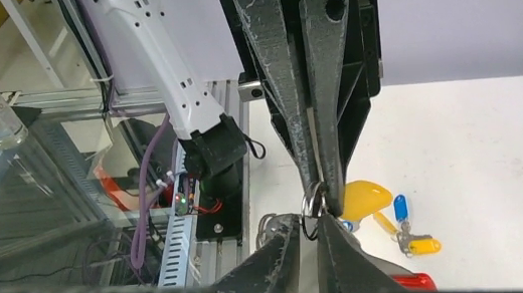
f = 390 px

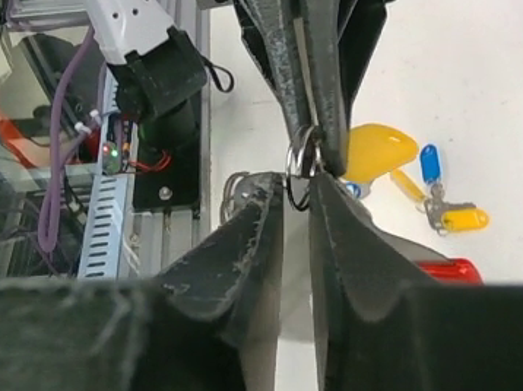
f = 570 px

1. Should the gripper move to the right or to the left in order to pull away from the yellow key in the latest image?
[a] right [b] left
b
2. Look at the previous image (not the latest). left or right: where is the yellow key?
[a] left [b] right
b
